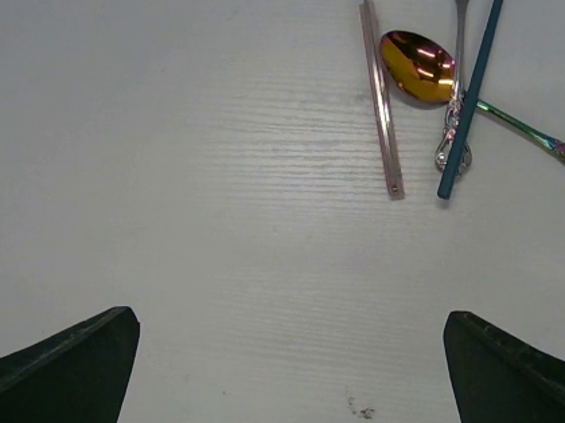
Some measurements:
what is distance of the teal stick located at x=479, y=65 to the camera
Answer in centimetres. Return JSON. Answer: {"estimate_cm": 30.3}
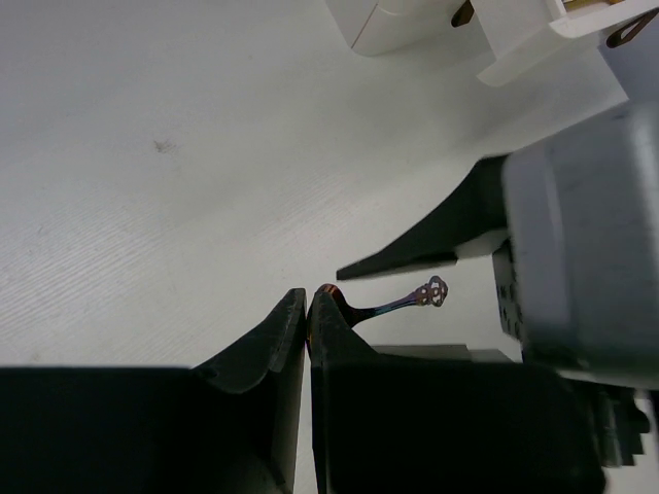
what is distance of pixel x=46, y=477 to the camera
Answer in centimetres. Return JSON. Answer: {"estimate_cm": 2.8}
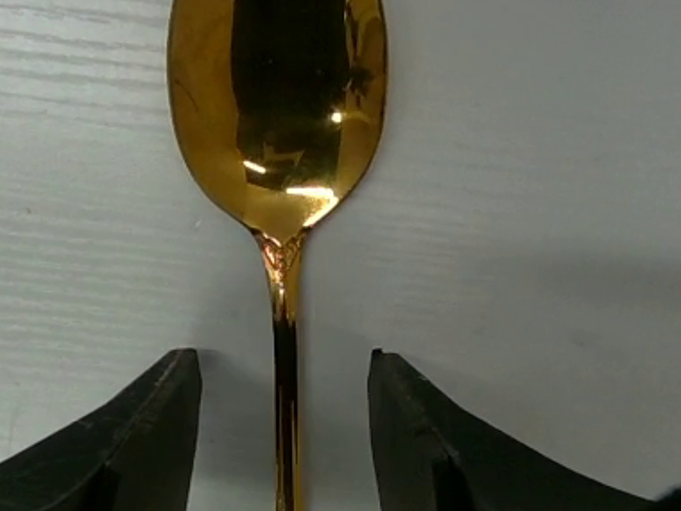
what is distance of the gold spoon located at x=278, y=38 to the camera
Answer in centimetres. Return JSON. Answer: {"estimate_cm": 13.5}
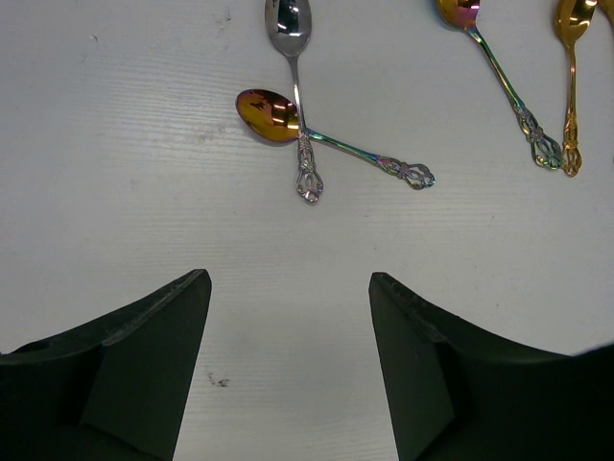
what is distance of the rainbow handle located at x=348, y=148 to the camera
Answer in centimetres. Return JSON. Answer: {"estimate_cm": 28.7}
